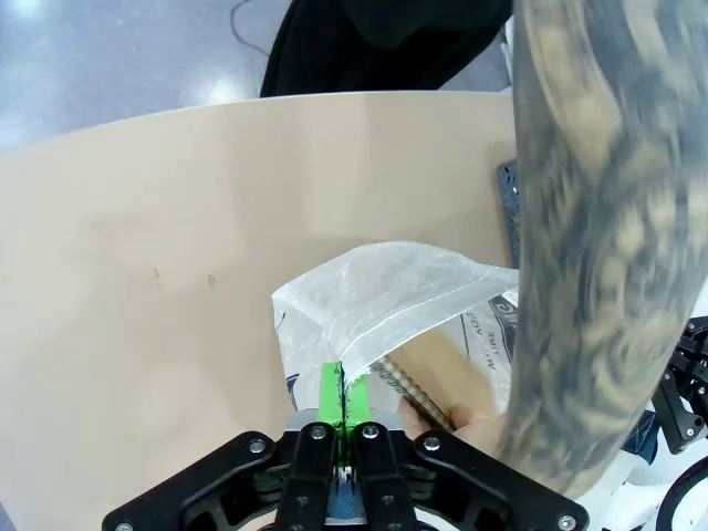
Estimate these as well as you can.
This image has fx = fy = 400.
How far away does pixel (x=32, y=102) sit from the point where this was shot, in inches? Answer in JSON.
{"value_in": 39.1}
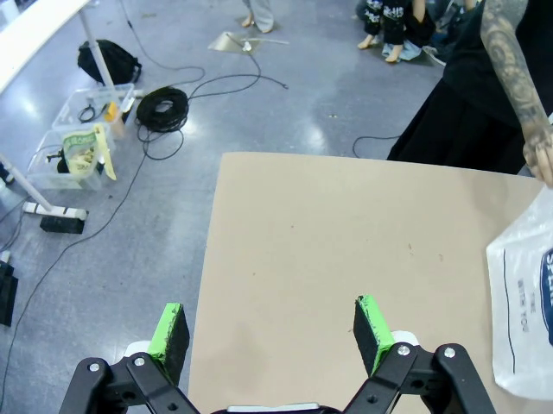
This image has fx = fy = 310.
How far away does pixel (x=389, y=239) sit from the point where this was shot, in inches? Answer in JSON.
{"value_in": 18.7}
